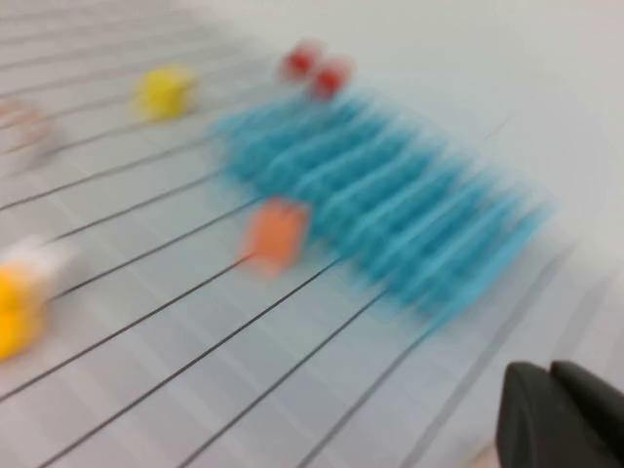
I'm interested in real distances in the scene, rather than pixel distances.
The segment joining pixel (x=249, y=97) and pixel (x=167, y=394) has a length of 0.43 m.
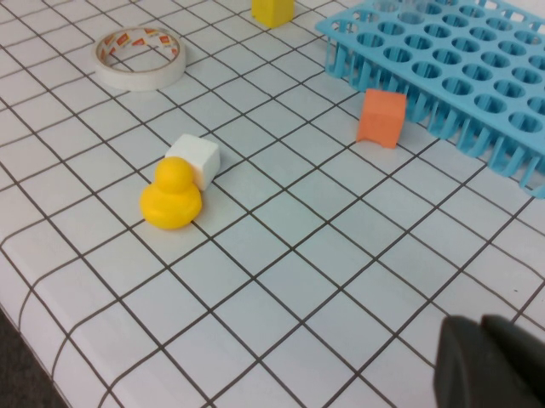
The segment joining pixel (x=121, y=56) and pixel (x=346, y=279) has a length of 0.37 m.
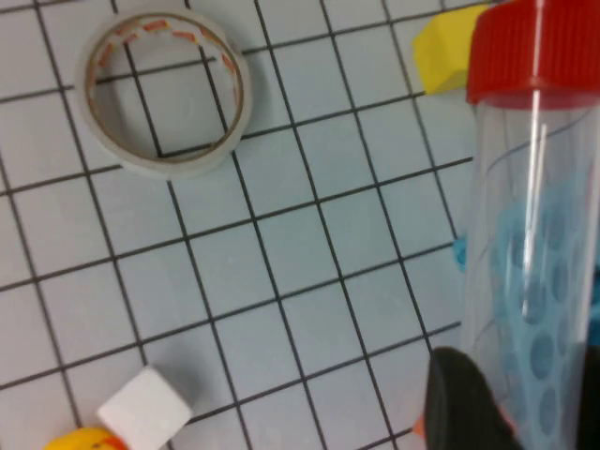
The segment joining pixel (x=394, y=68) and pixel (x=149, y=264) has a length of 0.22 m.
